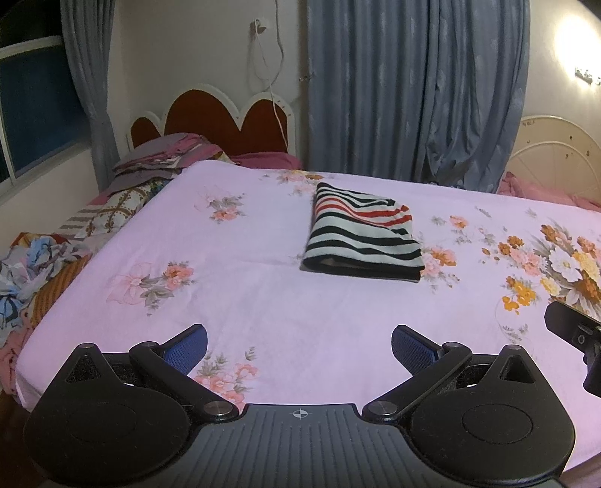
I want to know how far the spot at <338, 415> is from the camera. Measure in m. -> approximately 0.060m
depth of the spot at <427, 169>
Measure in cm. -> approximately 172.0cm
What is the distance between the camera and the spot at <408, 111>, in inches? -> approximately 60.2in
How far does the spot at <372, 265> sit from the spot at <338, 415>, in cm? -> approximately 44.9cm
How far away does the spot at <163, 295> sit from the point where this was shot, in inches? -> approximately 18.8in
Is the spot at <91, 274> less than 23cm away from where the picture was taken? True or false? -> false
